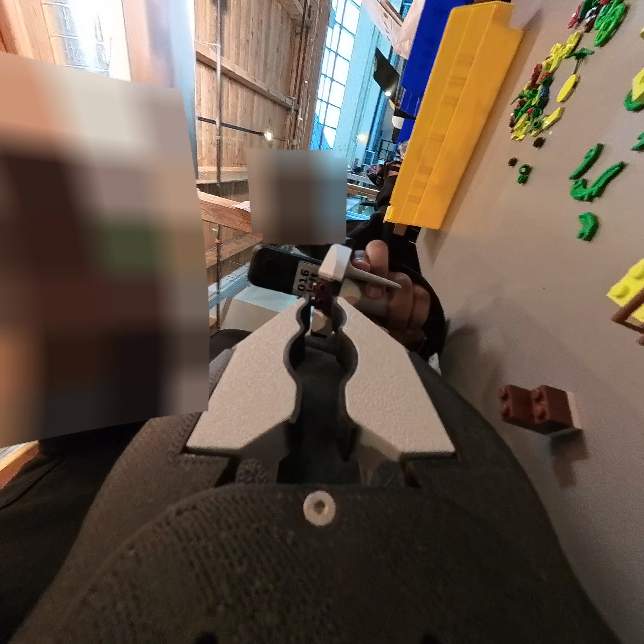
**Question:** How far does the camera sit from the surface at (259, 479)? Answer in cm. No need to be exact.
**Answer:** 6 centimeters.

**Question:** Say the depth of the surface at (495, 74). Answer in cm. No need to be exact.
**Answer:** 38 centimeters.

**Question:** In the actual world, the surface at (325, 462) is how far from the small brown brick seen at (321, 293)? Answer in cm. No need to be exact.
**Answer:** 17 centimeters.

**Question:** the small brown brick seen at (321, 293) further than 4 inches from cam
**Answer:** Yes.

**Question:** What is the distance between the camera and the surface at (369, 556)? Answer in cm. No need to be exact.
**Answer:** 4 centimeters.

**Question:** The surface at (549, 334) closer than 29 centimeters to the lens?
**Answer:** Yes.

